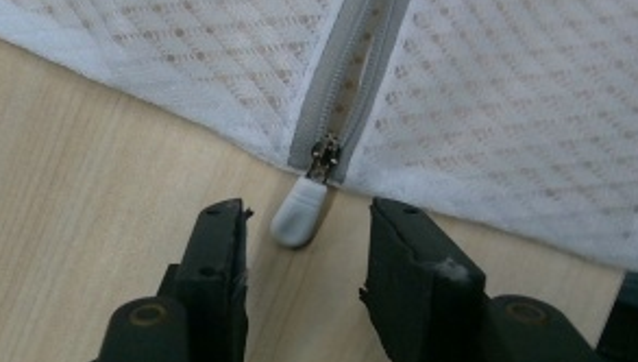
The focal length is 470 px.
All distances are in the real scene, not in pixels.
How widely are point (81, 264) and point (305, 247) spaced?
0.212ft

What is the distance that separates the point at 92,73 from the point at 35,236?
5.0 cm

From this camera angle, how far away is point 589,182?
0.136m

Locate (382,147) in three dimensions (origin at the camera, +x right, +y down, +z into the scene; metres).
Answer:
(0.017, -0.009, 0.136)

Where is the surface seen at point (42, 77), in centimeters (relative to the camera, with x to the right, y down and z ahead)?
(-8.2, -3.1, 13.2)

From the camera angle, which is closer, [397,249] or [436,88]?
[397,249]

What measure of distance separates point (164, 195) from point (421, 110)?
76 mm

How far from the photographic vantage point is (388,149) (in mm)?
136

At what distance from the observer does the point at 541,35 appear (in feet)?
0.458

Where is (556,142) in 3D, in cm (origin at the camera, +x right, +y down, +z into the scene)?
(6.5, -1.0, 13.7)

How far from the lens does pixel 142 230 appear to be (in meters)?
0.130

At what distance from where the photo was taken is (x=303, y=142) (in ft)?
0.441

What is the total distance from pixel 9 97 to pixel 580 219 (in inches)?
6.54

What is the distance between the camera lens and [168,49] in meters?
0.133

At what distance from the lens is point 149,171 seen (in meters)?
0.131

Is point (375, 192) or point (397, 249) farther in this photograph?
point (375, 192)

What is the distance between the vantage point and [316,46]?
0.447 ft

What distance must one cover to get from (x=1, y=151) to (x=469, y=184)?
0.444ft

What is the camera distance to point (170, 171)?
0.432 feet

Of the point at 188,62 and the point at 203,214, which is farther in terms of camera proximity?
the point at 188,62
